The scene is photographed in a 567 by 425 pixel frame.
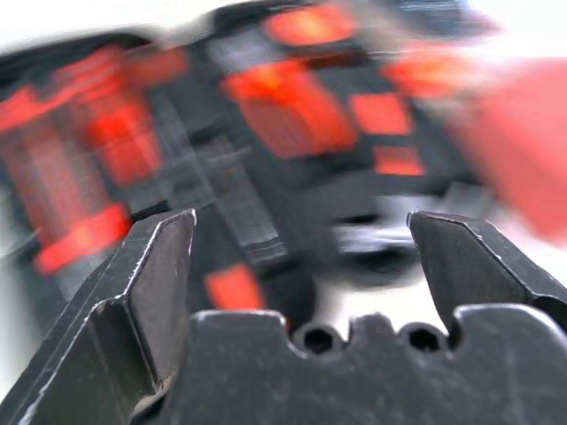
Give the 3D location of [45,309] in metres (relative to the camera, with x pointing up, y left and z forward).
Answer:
(-0.047, 0.109, 0.160)

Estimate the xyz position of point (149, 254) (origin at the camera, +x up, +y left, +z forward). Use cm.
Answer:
(-0.9, 2.6, 6.8)

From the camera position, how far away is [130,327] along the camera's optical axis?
0.060 meters

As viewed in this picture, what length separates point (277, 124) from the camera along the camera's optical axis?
0.746ft

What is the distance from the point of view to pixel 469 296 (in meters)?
0.075

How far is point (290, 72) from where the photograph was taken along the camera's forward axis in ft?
0.814

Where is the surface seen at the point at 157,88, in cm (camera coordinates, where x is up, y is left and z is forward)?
(7.6, 7.9, 22.0)

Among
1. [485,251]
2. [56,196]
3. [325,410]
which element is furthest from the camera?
[56,196]

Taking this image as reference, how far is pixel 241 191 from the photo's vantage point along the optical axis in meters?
0.199

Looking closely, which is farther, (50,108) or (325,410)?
(50,108)

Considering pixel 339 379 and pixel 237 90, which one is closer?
pixel 339 379

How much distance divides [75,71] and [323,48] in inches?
6.71

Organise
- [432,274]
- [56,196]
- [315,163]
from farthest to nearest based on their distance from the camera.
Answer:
[315,163], [56,196], [432,274]

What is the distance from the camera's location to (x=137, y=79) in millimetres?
222

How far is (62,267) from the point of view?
0.170 meters

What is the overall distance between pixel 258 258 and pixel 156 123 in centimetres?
10.2

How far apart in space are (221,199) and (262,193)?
2.3cm

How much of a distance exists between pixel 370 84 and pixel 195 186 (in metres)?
0.149

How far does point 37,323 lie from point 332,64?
240mm

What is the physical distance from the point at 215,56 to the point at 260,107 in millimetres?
54

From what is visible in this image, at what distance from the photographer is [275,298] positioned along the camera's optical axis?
7.09 inches

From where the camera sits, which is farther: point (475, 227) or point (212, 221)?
point (212, 221)

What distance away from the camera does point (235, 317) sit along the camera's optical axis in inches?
2.06
